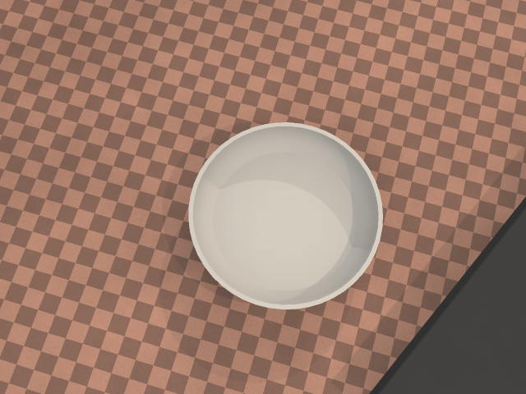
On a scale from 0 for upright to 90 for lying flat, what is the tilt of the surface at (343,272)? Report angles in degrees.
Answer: about 43 degrees
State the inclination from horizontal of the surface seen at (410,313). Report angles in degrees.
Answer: about 0 degrees
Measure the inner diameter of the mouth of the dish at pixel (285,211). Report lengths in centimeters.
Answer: about 8.1cm
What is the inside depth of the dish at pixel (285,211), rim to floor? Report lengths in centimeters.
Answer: about 1.3cm
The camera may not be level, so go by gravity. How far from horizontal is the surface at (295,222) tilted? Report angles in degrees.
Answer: about 0 degrees
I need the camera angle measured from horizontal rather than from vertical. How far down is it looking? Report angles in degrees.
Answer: about 73 degrees
